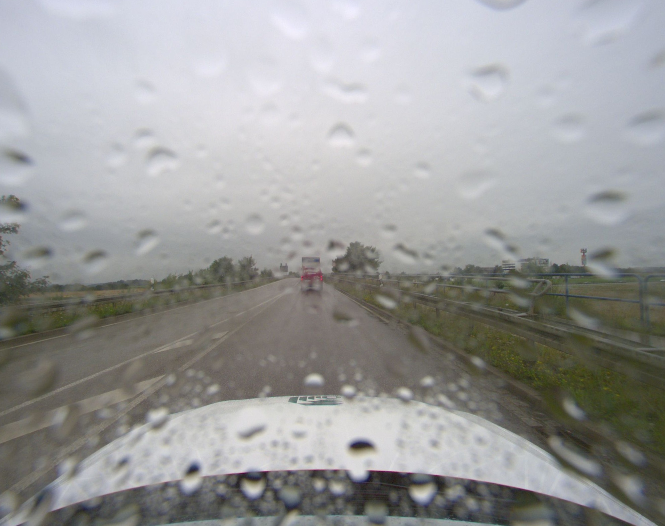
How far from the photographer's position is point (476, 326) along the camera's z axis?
301 inches

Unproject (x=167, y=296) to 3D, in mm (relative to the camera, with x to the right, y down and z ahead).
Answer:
(-8595, 1728, 16095)

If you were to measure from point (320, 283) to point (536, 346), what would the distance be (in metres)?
21.3

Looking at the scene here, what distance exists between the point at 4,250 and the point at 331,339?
38.5ft

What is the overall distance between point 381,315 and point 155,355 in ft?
28.6

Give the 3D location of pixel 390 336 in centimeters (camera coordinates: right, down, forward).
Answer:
(132, 171, 759)

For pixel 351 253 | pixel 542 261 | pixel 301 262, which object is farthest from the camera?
pixel 351 253

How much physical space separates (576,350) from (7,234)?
1652 centimetres

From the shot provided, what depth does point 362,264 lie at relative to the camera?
54578 millimetres

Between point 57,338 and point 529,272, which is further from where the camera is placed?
point 529,272

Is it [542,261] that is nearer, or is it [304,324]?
[304,324]

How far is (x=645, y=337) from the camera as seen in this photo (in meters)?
7.12

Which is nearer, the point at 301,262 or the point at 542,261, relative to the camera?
the point at 542,261

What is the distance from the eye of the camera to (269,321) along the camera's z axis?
10.1m

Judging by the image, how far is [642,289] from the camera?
7.34 m

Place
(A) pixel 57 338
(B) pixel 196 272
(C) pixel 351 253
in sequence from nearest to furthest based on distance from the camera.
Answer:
1. (A) pixel 57 338
2. (B) pixel 196 272
3. (C) pixel 351 253

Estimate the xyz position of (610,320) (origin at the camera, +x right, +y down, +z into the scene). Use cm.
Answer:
(652, 136, 809)

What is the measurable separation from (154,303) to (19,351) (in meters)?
7.77

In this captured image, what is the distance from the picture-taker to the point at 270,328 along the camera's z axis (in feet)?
28.7

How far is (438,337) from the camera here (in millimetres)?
7033

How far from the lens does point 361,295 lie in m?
18.1

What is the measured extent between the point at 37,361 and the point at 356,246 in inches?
2341

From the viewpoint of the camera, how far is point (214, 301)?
17956mm
